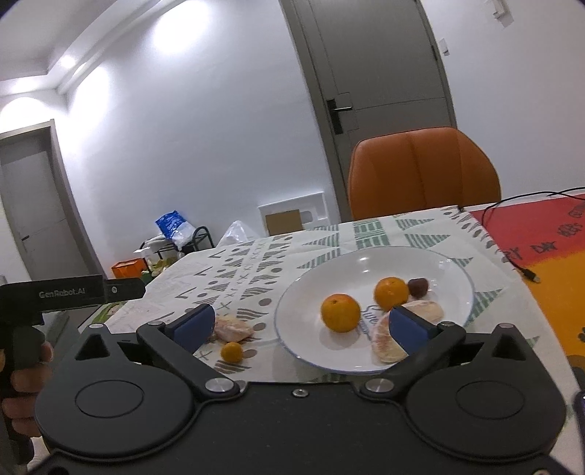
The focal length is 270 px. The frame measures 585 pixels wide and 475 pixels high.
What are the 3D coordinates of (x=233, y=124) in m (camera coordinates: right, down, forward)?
(-0.458, -0.801, 1.702)

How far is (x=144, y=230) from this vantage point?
2168 millimetres

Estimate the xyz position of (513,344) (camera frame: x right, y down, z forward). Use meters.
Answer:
(0.070, 0.034, 0.064)

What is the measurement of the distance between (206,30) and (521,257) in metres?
2.148

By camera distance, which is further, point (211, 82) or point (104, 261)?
point (104, 261)

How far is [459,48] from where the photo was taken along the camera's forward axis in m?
0.983

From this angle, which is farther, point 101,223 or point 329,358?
point 101,223

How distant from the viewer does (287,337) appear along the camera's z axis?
0.250 metres

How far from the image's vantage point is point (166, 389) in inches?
1.98

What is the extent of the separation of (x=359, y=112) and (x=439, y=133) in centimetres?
92.6

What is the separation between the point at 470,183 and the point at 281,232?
4.413ft

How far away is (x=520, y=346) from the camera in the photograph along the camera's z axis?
6.1cm

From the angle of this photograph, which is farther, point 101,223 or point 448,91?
point 101,223

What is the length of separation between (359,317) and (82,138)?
9.780 ft

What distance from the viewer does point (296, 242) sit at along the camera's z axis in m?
0.554

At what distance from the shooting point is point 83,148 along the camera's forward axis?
196.1 cm

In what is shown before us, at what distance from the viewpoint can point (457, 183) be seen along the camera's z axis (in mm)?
722

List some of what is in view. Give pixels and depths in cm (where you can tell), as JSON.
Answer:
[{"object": "black cable", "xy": [512, 263]}, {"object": "small orange", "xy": [231, 352], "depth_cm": 27.4}, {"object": "dark red date", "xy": [418, 287], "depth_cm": 27.7}, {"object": "white plate", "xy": [347, 278], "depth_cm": 34.4}]
